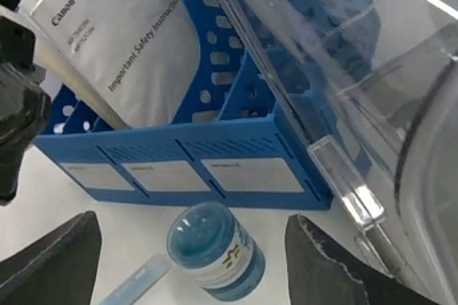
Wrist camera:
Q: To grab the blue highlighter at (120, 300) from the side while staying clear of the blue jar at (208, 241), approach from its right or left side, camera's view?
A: left
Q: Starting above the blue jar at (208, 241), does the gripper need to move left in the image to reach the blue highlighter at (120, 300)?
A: yes
